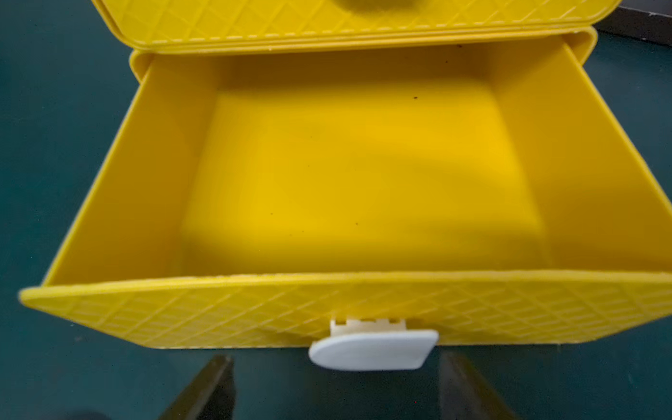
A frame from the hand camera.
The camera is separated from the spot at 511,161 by 18.7cm.
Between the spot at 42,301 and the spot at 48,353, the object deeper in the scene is the spot at 48,353.
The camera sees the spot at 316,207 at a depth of 17.3cm.
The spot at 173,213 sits 16.0cm from the camera.
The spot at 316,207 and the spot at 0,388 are 15.2cm apart.
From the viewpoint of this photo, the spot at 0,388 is 13.3cm away.
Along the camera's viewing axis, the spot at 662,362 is 14.1cm out.
